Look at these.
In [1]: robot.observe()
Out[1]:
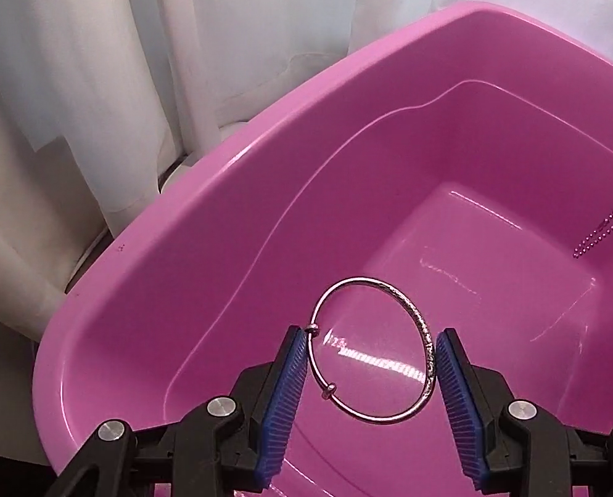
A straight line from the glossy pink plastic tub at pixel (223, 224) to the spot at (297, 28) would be 0.30 meters long.
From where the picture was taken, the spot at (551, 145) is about 0.25 meters away.
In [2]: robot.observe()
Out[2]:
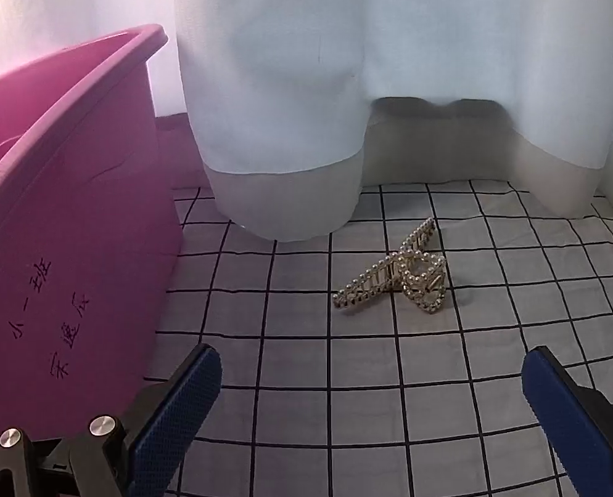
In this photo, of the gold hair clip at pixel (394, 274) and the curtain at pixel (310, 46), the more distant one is the gold hair clip.
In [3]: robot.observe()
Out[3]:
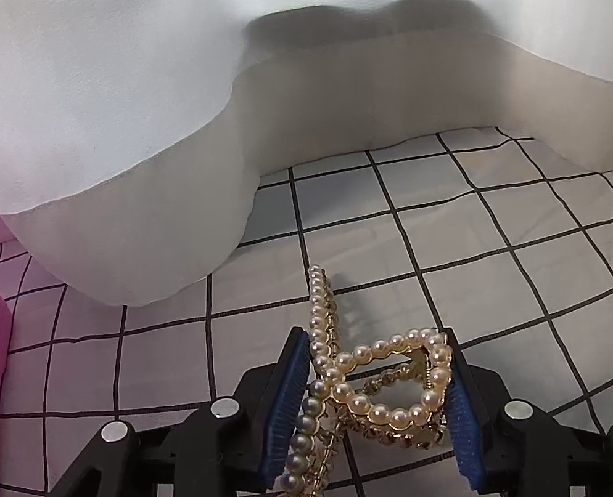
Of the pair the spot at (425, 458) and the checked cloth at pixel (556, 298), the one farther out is the checked cloth at pixel (556, 298).
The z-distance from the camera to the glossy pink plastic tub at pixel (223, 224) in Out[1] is 0.14 meters.
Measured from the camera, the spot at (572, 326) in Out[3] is 0.13 meters away.
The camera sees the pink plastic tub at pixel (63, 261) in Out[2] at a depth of 0.15 meters.
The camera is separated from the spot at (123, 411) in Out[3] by 0.14 meters.
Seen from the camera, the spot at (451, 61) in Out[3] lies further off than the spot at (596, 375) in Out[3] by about 0.08 meters.
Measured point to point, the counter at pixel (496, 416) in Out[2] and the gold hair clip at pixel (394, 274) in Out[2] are 0.13 meters apart.
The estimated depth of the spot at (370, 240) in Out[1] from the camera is 0.28 meters.
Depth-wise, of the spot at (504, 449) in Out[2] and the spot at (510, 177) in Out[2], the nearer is the spot at (504, 449) in Out[2].
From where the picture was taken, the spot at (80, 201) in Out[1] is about 0.32 meters away.
